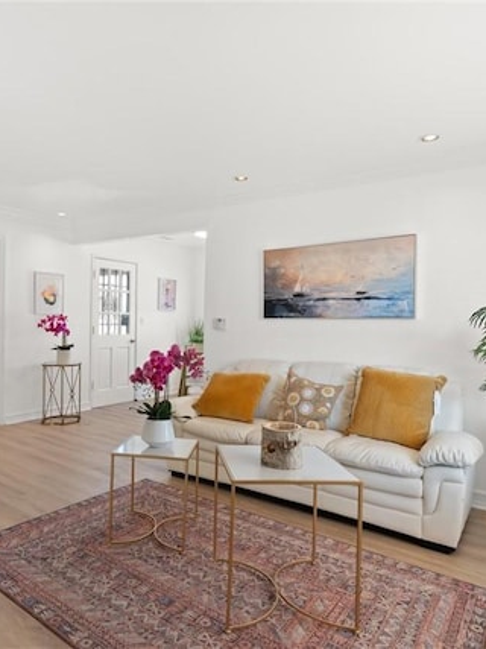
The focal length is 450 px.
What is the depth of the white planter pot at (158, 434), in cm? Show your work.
Edges: (141, 433), (174, 433)
True size ≈ 18.9 cm
Size in the image = 174 - 141 = 33 px
Distance = focal length × true size / size in the image = 450 × 18.9 / 33 = 257.7 cm
